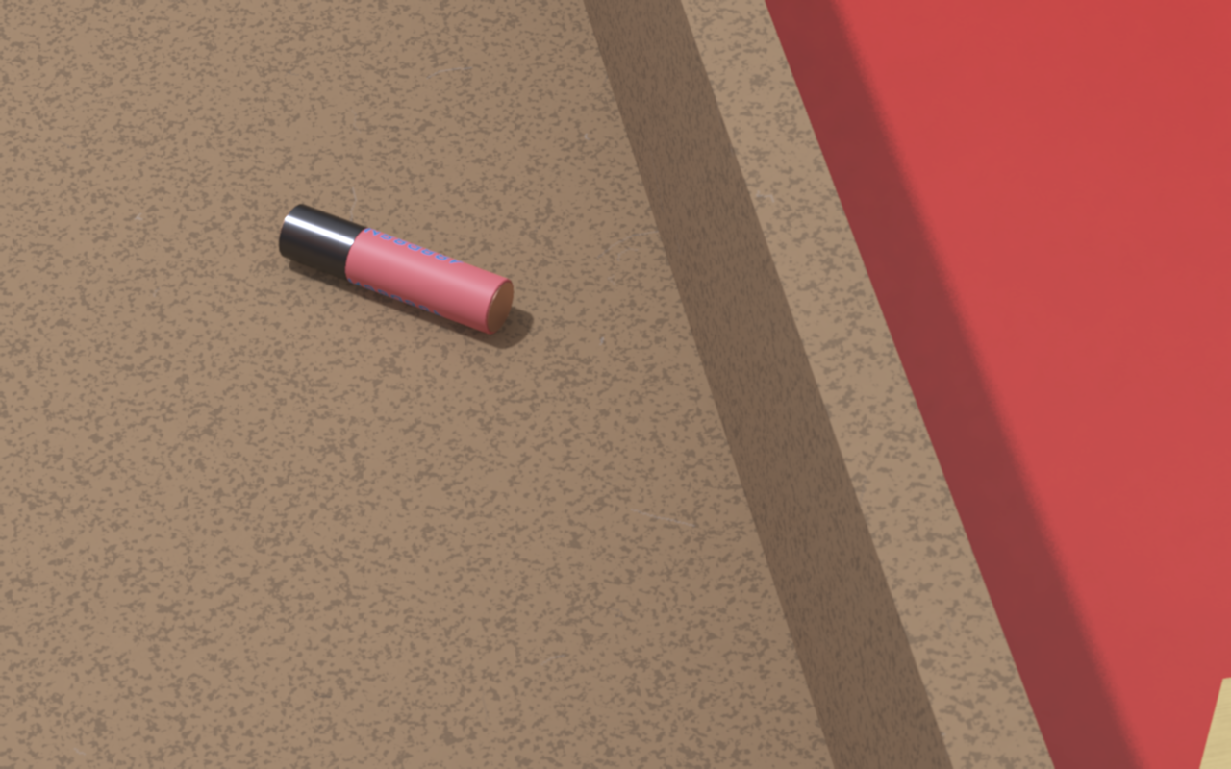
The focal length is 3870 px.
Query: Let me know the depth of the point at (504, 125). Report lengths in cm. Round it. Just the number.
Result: 74
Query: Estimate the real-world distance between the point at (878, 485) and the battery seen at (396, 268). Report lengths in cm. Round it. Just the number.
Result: 15
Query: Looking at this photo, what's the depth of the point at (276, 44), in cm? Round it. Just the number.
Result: 75
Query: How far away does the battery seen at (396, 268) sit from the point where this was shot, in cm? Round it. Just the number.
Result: 70
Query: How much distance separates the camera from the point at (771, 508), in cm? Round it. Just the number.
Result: 65
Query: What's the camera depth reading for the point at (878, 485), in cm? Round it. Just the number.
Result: 57
